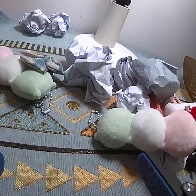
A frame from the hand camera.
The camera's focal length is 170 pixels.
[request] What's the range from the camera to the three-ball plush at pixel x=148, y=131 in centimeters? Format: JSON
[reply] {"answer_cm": 15.4}
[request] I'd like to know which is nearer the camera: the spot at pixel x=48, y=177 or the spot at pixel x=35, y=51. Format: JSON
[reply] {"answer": "spot at pixel x=48, y=177"}
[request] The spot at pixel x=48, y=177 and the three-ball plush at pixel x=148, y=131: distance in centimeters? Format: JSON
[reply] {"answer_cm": 10.3}
